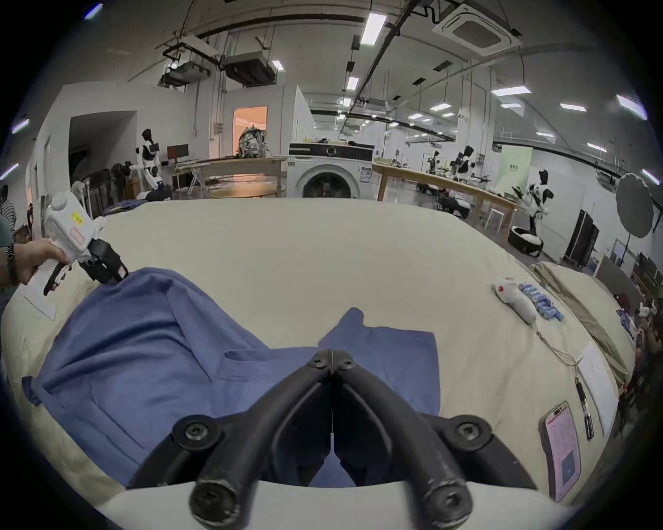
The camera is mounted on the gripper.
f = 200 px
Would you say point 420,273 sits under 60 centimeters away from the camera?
yes
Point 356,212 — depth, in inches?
Its depth is about 27.6 inches.
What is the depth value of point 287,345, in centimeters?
21.4 centimeters or so.
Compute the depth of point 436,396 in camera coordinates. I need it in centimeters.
Looks like 15.8 centimeters.
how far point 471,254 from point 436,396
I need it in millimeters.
I get 475 millimeters.
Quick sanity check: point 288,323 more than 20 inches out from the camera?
no
